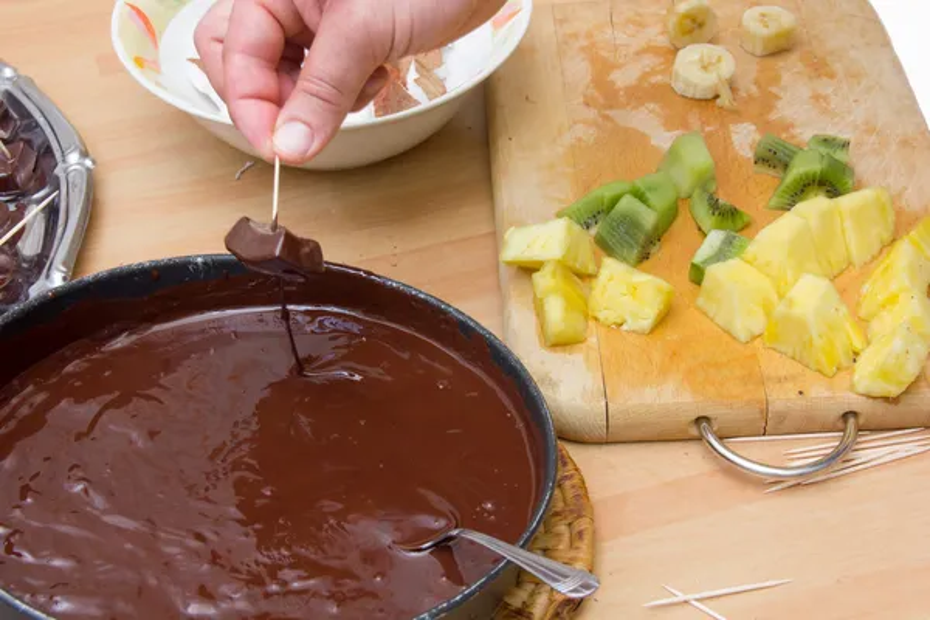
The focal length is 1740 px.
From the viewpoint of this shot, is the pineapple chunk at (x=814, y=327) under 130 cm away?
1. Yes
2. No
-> 1. Yes
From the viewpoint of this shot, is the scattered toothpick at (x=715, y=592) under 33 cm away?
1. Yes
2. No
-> 2. No
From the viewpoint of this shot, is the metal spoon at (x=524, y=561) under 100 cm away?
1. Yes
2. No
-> 1. Yes
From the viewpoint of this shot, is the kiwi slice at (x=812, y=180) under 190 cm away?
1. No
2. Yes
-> 2. Yes
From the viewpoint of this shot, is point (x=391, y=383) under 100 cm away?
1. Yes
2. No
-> 1. Yes
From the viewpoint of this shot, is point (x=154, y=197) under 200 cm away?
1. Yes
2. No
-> 1. Yes
